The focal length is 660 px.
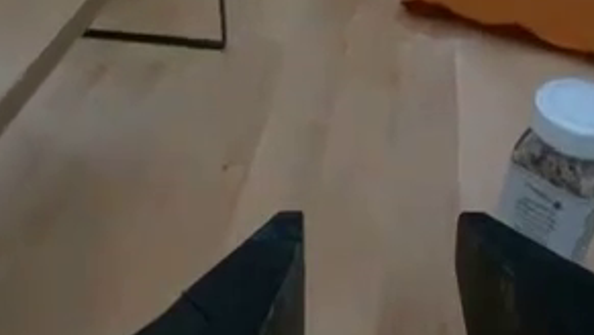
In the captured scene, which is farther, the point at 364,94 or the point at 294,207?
the point at 364,94

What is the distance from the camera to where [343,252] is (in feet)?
1.21

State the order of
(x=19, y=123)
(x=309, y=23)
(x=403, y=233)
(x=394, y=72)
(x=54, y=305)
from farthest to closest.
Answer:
1. (x=309, y=23)
2. (x=394, y=72)
3. (x=19, y=123)
4. (x=403, y=233)
5. (x=54, y=305)

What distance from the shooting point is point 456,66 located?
0.51 metres

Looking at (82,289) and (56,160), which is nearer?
(82,289)

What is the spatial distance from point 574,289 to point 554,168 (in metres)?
0.23

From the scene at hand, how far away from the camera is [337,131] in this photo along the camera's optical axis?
0.45 metres

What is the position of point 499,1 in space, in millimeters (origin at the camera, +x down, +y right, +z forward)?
(-149, 182, 580)

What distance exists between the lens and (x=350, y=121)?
1.503ft

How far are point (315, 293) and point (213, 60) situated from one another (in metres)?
0.23

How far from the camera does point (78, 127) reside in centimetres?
44.9

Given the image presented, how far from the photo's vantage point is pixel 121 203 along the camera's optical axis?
396 millimetres

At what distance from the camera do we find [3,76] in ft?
0.77

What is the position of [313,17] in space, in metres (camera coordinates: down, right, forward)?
(-0.130, 0.015, 0.566)

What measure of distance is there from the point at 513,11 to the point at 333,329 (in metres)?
0.36

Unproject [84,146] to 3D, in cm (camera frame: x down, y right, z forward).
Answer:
(-1.4, -13.7, 43.5)

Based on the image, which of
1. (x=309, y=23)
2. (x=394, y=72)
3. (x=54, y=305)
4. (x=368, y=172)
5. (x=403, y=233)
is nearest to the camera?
(x=54, y=305)

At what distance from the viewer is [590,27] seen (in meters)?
0.55

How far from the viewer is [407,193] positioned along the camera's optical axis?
0.41 meters

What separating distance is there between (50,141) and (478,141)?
0.28 metres

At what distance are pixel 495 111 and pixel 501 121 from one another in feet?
0.04

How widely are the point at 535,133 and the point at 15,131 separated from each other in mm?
331

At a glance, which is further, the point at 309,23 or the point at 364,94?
the point at 309,23
